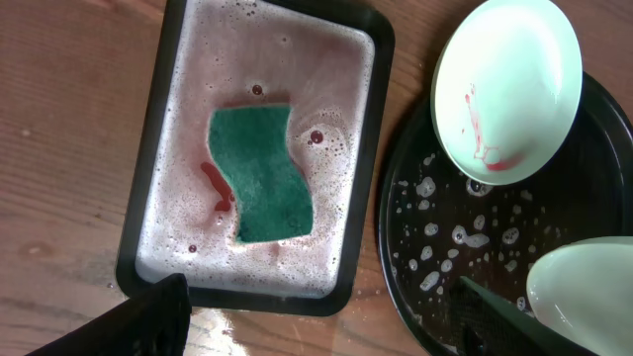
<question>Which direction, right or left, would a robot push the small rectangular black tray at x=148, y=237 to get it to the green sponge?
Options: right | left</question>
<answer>right</answer>
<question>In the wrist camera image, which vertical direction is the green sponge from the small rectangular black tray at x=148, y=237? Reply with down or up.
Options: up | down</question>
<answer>up</answer>
